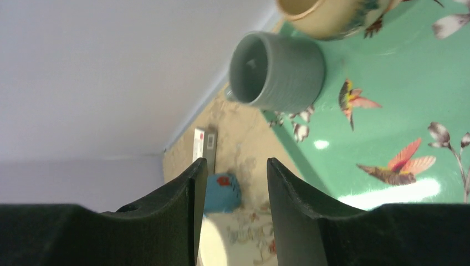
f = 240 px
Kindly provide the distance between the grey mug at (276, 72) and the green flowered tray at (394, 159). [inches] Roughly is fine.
6 inches
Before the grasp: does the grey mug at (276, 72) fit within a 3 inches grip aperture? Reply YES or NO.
NO
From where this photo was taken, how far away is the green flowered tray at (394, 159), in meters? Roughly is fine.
0.23 meters
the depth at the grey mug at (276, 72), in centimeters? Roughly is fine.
26 centimeters
